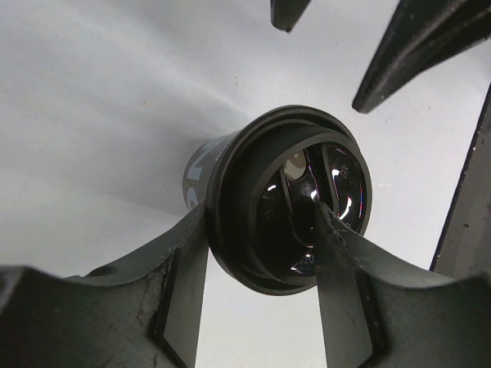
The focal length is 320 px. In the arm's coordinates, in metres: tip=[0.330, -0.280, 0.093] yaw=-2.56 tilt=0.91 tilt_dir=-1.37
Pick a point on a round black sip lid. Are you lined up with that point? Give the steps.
Round black sip lid: pixel (295, 159)
Where the gripper would land, going straight down: (260, 212)
Offset right in the image ≈ 0.010 m
Offset up in the image ≈ 0.024 m
Image right, in the arm's axes = (cos(yaw), sin(yaw)) = (cos(-2.56), sin(-2.56)) = (-0.836, -0.549)
Image up, in the arm's axes = (-sin(yaw), cos(yaw)) = (0.549, -0.836)
Move = offset right · image right + offset up · image up = 0.010 · (-0.836, -0.549) + 0.024 · (0.549, -0.836) = (0.005, -0.026) m
Target = tip + move = (0.330, -0.280) + (0.005, -0.026) = (0.335, -0.306) m
Distance to move = √(0.005² + (-0.026)²) = 0.026 m
Lined up (within 0.02 m)? 0.026 ≥ 0.02, so no
